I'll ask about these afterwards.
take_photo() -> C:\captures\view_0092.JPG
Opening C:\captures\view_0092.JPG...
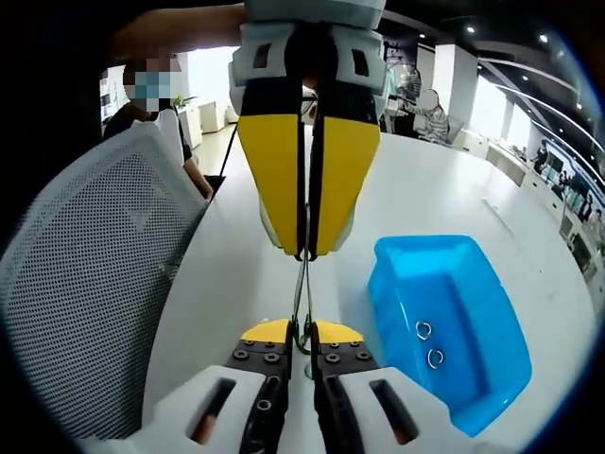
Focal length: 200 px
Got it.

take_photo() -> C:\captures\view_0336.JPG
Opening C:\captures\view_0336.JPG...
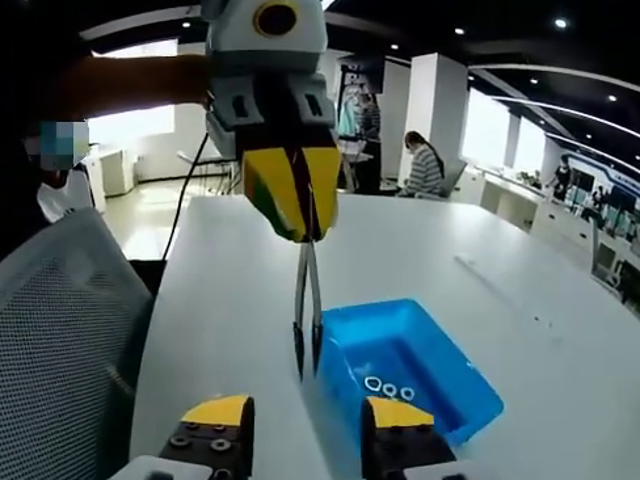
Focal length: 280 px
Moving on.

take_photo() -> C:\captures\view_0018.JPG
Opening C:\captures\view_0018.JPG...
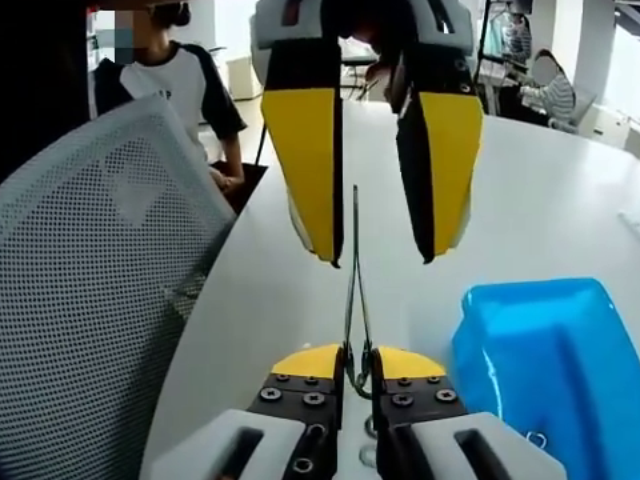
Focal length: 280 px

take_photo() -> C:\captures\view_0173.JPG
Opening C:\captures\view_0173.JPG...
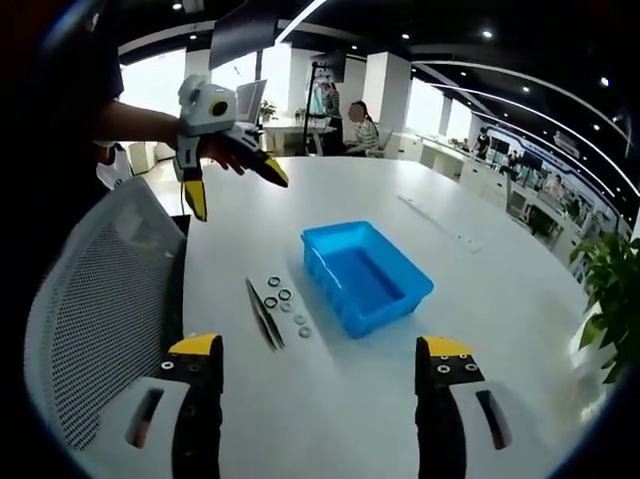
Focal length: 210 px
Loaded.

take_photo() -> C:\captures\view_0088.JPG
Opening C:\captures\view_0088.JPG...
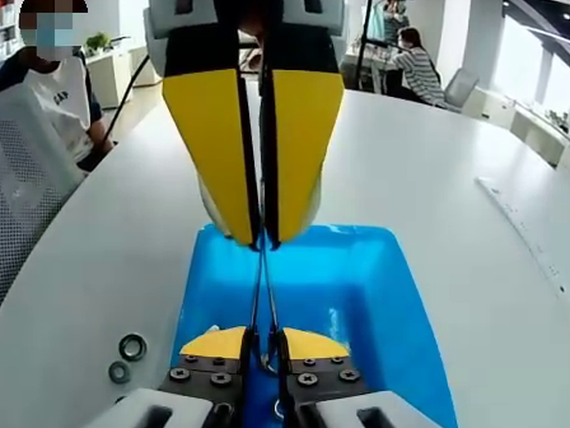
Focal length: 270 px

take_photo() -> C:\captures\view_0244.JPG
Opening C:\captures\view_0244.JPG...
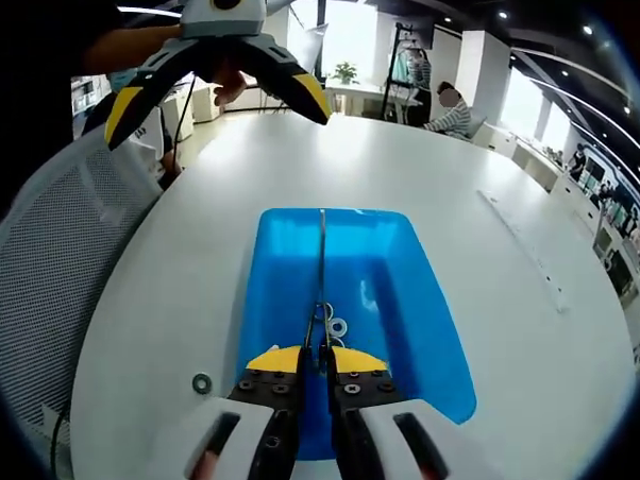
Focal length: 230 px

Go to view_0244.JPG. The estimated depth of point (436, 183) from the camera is 36 cm.
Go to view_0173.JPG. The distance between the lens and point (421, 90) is 368 cm.
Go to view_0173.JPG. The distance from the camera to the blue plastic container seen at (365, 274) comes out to 32 cm.
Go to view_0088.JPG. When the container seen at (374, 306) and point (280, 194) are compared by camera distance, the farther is the container seen at (374, 306).
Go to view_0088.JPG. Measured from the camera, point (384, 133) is 45 cm away.
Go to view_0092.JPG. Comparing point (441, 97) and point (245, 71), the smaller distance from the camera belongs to point (245, 71).
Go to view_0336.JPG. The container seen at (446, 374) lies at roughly 23 cm from the camera.
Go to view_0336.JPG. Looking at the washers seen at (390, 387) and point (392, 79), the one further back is point (392, 79).
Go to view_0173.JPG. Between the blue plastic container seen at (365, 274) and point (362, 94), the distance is 484 cm.
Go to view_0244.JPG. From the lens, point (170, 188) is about 30 cm away.
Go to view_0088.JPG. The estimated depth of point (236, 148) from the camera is 6 cm.
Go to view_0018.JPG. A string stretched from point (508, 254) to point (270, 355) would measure 23 cm.
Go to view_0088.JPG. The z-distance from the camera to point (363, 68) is 196 cm.
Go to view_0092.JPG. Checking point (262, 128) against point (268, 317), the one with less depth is point (262, 128).
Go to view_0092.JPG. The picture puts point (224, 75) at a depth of 304 cm.
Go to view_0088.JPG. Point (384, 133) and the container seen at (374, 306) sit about 38 cm from each other.
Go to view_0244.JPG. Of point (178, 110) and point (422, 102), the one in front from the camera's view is point (422, 102).
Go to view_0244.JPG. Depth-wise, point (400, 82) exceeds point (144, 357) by 131 cm.
